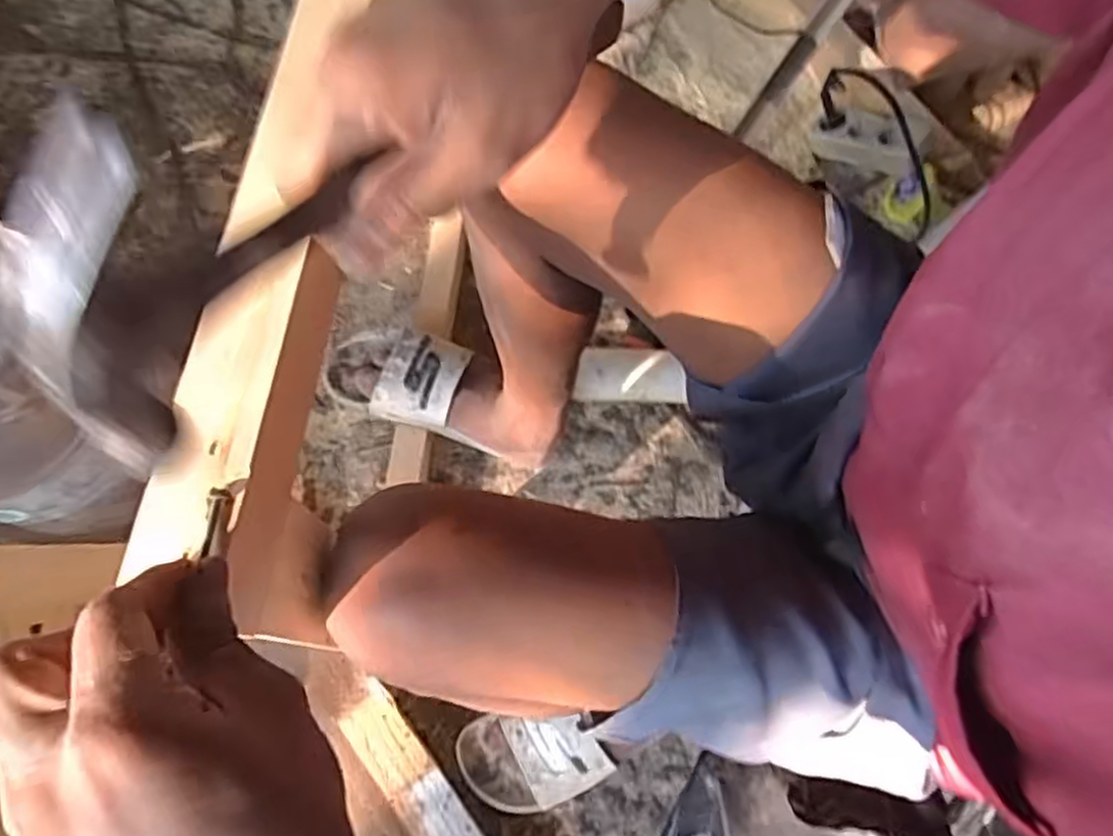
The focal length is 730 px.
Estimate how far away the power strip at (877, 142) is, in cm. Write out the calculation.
Endpoints: (812, 128), (925, 151)
Actual size ≈ 15.4 cm
Size in pixels = √((925 - 812)² + (151 - 128)²) = 115 px
Depth = focal length × actual size / size in pixels = 730 × 15.4 / 115 = 97.8 cm
